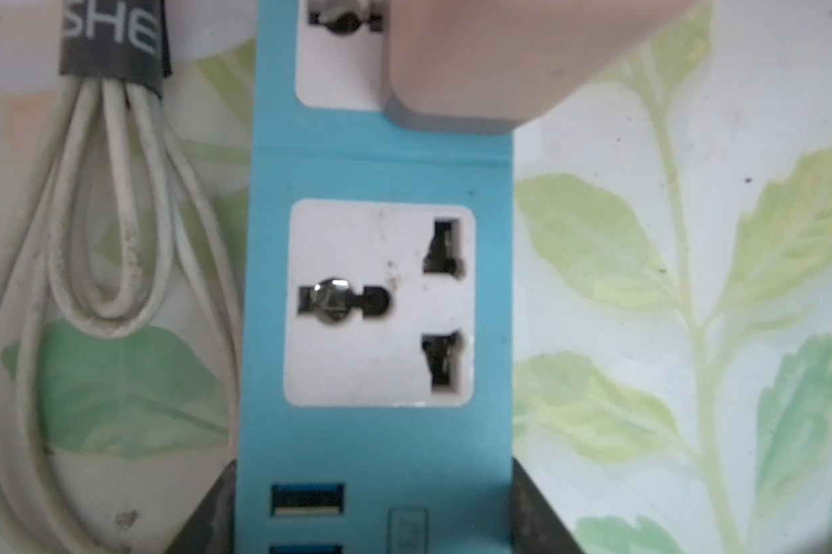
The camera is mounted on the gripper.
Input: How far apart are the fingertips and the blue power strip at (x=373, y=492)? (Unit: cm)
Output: 2
